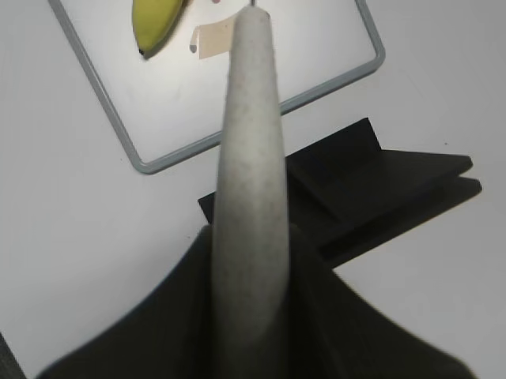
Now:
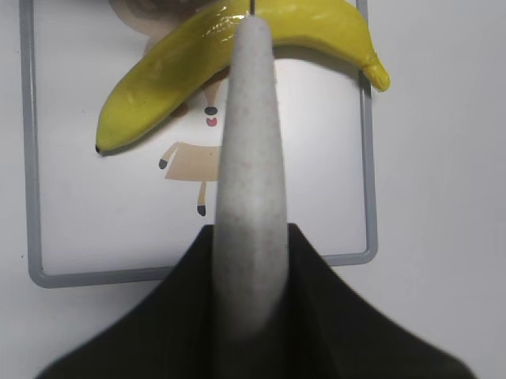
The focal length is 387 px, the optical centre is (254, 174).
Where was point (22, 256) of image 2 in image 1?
[121, 158]
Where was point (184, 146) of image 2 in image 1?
[203, 28]
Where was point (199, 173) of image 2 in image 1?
[223, 44]
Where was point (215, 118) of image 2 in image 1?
out of view
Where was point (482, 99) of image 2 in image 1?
out of view
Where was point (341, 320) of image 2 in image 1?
on the gripper
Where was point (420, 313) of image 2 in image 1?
[434, 91]
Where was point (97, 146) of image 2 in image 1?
[140, 49]
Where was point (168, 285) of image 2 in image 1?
on the gripper
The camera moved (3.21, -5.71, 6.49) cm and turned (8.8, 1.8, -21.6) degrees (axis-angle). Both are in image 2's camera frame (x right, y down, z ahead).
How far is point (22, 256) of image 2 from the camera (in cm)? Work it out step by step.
Match in image 1: (121, 158)
Lens distortion: small
With the camera's turn undone = (121, 158) rotated by (-8.8, -1.8, 21.6) degrees = (112, 166)
Parallax in x = 112 - 22 = 90 px
Pixels from centre = 112 - 254 = -142 px
Depth = (focal length × move right - pixels from centre × move ahead) / parallax = (387 × 3.21 - (-142) × 6.49) / 90 = (1242.27 - (-921.58)) / 90 = 2163.85 / 90 = 24.0 cm
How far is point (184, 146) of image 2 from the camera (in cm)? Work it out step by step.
Match in image 1: (203, 28)
Lens distortion: small
With the camera's turn undone = (203, 28) rotated by (-8.8, -1.8, 21.6) degrees = (238, 81)
Parallax in y = 81 - 146 = -65 px
Pixels from centre = 81 - 174 = -93 px
Depth = (focal length × move down - pixels from centre × move ahead) / parallax = (387 × (-5.71) - (-93) × 6.49) / (-65) = (-2209.77 - (-603.57)) / (-65) = -1606.2 / (-65) = 24.7 cm
